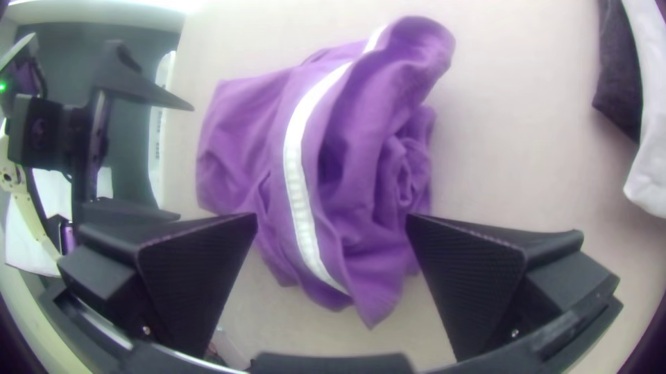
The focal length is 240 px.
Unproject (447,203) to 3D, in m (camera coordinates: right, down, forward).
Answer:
(0.071, 0.028, 0.134)

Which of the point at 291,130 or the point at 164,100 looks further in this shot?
the point at 164,100

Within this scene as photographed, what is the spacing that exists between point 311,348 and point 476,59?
0.328 m

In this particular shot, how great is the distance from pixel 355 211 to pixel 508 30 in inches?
5.59

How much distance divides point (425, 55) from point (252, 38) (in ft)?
0.840

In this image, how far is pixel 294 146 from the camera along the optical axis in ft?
0.302

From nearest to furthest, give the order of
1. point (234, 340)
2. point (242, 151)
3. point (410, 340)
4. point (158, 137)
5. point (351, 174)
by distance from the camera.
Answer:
point (351, 174), point (410, 340), point (242, 151), point (234, 340), point (158, 137)

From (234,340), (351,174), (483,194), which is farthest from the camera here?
(234,340)

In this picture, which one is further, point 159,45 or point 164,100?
point 159,45

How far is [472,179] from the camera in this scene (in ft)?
0.409

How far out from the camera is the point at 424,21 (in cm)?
8.7

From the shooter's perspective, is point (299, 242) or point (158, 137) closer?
point (299, 242)

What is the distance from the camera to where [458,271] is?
2.42 inches

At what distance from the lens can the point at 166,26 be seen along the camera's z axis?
1011mm

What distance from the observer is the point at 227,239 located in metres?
0.077

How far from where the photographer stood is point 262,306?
0.906 ft

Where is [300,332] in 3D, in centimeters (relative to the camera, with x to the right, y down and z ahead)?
(-4.0, 21.1, 23.0)

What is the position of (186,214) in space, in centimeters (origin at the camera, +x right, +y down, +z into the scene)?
(-34.2, 12.9, 46.7)

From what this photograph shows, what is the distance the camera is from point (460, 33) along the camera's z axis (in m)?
0.122

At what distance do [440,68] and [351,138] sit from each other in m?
0.049

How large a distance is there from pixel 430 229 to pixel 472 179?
0.066m

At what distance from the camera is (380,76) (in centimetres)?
8.8
